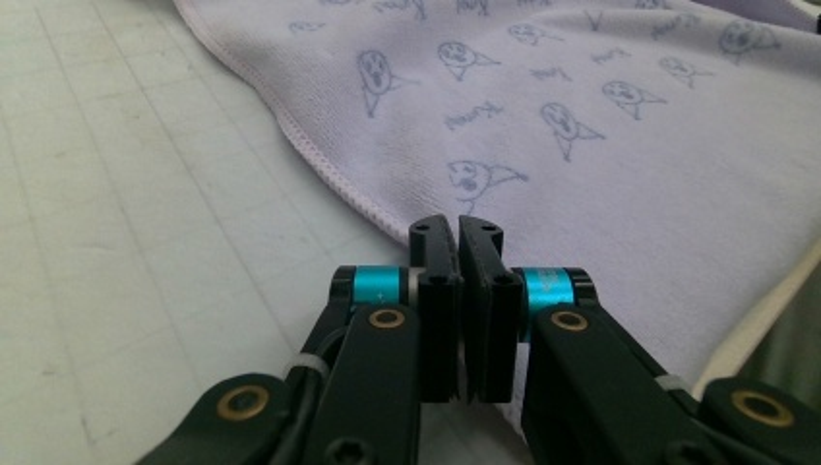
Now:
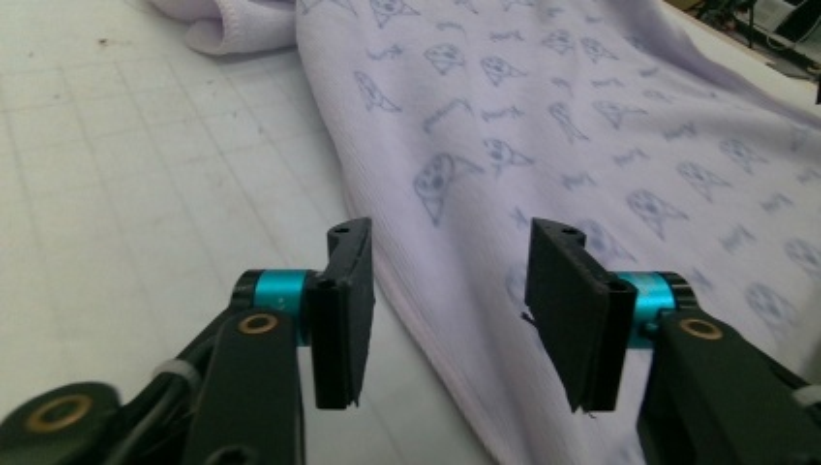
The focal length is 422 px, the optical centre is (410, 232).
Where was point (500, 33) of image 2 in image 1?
out of view
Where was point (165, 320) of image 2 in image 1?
[53, 249]
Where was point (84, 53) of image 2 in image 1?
[0, 0]
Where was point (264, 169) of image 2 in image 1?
[188, 102]
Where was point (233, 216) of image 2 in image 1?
[147, 147]
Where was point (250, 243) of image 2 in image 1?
[162, 172]
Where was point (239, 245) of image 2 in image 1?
[149, 174]
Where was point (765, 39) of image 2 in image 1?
out of view
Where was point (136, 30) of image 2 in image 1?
out of view
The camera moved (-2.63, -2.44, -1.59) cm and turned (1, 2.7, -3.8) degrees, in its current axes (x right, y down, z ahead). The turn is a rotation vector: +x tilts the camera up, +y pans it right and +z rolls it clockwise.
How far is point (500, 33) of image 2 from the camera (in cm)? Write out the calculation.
Same point in image 1: out of view, so can't triangulate
Depth by eye: about 27.6 cm
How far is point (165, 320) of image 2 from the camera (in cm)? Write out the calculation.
Same point in image 1: (53, 249)
Lens distortion: small
With the camera's turn undone = (53, 249) rotated by (-1, -2.7, 3.8) degrees = (17, 232)
Disparity in x = 17 - 165 = -148 px
Pixels from centre = 17 - 410 = -393 px
Depth = (focal length * move right - pixels from centre * move ahead) / disparity = (422 * (-2.63) - (-393) * (-1.59)) / (-148) = (-1109.86 - 624.87) / (-148) = -1734.73 / (-148) = 11.7 cm
